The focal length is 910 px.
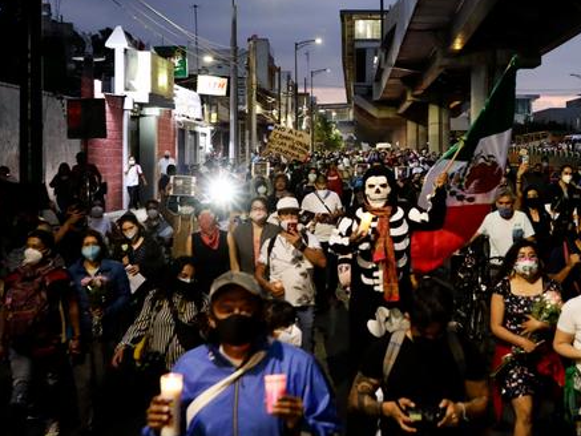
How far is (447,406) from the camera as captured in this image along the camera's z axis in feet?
14.4

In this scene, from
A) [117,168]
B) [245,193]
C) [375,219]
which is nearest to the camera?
[375,219]

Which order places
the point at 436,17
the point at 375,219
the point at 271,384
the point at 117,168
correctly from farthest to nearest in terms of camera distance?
1. the point at 436,17
2. the point at 117,168
3. the point at 375,219
4. the point at 271,384

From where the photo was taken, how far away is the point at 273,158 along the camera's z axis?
34.5m

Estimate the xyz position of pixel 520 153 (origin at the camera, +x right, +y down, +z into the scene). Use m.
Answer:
(9.97, -2.81, 38.78)

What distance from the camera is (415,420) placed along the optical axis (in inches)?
174

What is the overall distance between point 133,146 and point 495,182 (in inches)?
1186

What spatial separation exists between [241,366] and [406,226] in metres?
5.41

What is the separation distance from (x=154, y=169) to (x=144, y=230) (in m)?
29.9

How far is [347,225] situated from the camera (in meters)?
8.97

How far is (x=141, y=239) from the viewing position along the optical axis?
11.2m

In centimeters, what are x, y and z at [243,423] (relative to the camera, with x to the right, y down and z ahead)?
(-18, 80, 364)

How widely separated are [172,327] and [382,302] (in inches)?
79.0

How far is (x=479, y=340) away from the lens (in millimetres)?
7925

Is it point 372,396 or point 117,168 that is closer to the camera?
point 372,396

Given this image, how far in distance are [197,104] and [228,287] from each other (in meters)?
48.2

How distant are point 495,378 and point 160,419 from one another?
10.4ft

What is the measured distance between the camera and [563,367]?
6292 mm

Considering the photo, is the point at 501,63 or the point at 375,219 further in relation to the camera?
the point at 501,63

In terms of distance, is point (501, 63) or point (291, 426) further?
point (501, 63)

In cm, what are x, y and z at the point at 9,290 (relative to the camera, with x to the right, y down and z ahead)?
(-224, 59, 779)

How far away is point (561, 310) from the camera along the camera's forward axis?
6088 mm

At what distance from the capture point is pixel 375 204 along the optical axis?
9042 millimetres
